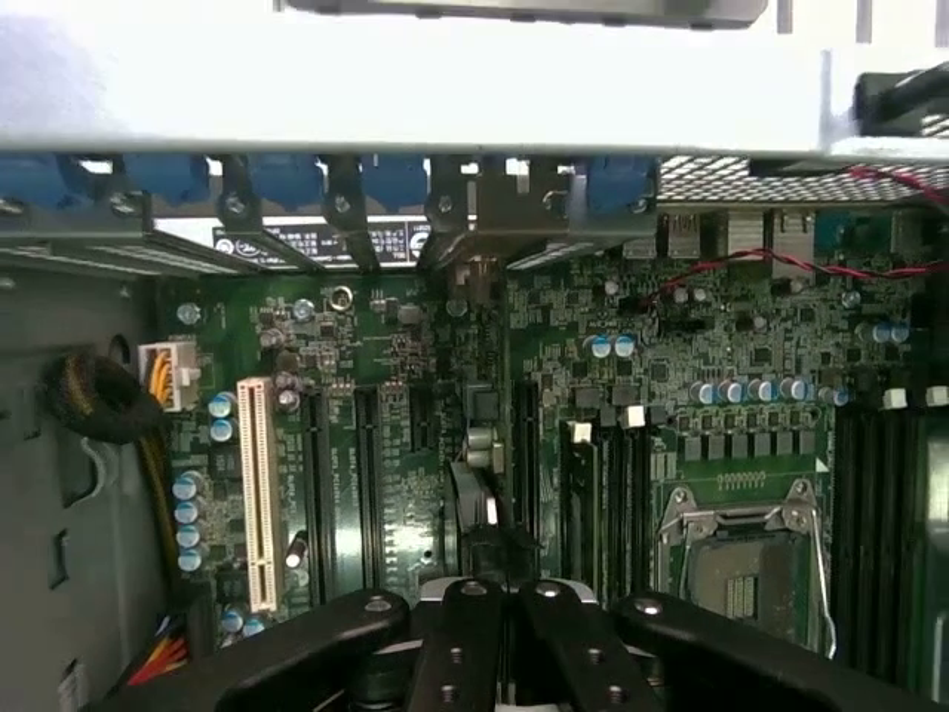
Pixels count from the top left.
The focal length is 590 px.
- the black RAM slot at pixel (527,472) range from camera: 0.234 m.
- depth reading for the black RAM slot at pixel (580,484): 0.238 m.
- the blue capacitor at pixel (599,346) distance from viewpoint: 0.230 m.
